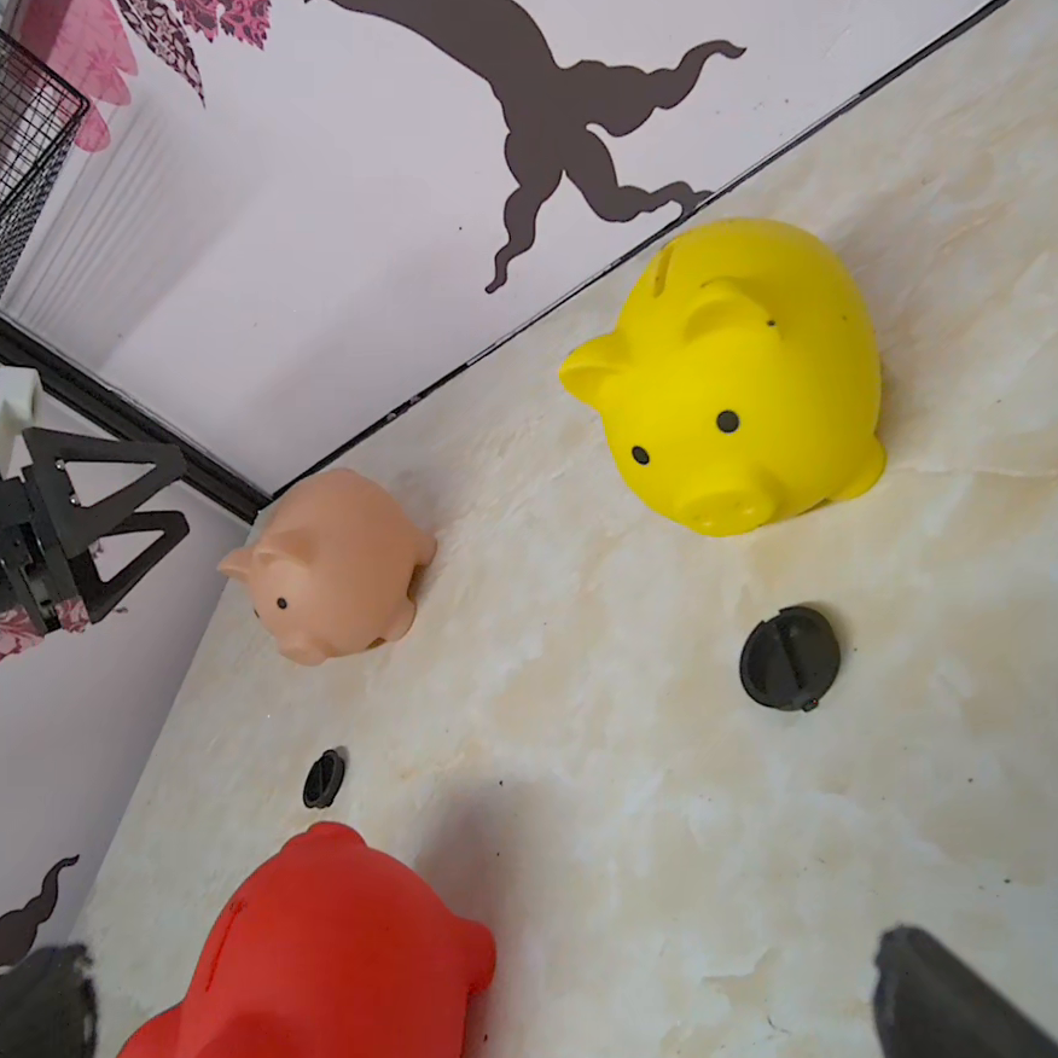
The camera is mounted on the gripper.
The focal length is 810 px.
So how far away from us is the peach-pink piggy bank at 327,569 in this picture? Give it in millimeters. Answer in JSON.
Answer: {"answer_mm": 505}
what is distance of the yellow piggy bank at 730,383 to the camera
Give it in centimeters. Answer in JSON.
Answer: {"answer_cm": 27.1}
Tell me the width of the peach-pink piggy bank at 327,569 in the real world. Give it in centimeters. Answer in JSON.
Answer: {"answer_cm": 11.3}
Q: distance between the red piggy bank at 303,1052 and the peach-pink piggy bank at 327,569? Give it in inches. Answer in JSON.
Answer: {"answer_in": 11.0}
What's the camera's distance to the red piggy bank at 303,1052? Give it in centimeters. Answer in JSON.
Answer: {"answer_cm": 26.1}
